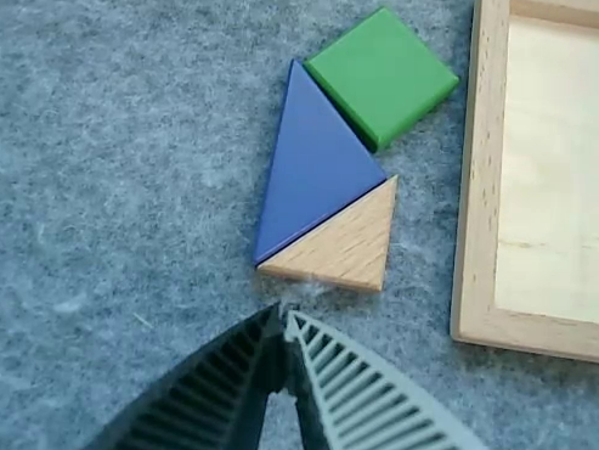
What's the depth to the spot at x=175, y=142?
approximately 155 mm
What's the depth to the spot at x=406, y=218?
approximately 154 mm
What's the depth to the spot at x=486, y=299?
approximately 149 mm
What's the depth to the spot at x=298, y=63?
approximately 160 mm
What's the depth to the spot at x=216, y=209?
approximately 151 mm
What's the depth to the spot at x=235, y=105?
approximately 160 mm
